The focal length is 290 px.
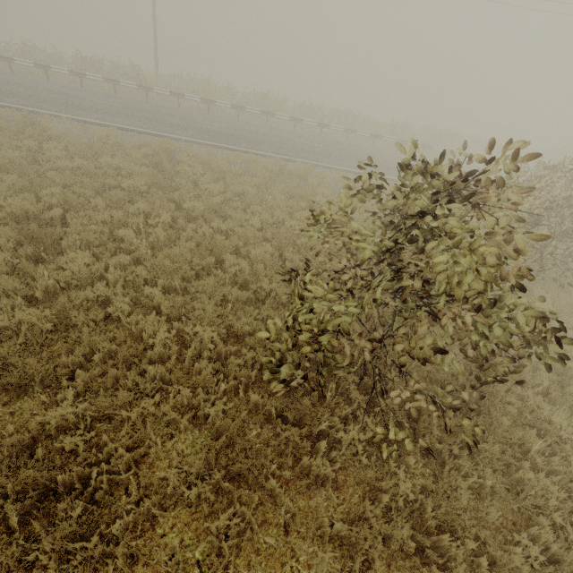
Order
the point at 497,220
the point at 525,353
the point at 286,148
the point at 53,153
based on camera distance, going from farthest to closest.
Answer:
the point at 286,148
the point at 53,153
the point at 525,353
the point at 497,220

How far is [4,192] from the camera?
275 inches

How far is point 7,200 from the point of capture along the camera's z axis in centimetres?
644

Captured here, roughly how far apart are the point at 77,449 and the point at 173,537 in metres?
1.51

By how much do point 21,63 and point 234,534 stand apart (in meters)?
27.0

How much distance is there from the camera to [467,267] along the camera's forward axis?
2.72 m

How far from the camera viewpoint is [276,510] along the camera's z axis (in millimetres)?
3389

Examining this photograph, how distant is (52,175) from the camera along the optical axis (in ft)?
27.4

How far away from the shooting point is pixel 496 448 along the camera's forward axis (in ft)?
13.3

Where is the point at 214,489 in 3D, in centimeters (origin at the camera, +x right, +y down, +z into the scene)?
(-89, 249, 352)

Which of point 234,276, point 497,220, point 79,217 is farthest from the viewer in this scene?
point 79,217

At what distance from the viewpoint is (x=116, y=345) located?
4.71 meters

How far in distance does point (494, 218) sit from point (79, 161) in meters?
10.9

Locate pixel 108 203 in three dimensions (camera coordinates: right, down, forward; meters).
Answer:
(-4.74, -2.21, 7.64)

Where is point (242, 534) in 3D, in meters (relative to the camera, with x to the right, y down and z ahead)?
(-0.50, 2.82, 3.25)

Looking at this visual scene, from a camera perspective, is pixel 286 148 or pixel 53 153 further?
pixel 286 148

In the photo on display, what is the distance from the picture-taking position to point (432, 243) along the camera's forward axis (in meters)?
3.20

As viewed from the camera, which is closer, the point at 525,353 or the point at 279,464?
the point at 525,353

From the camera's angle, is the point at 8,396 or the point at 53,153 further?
the point at 53,153

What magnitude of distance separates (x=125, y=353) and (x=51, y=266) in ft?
10.4

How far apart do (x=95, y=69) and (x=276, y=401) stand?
2882 centimetres

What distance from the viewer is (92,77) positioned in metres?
18.2

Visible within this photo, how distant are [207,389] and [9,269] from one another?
14.6 ft
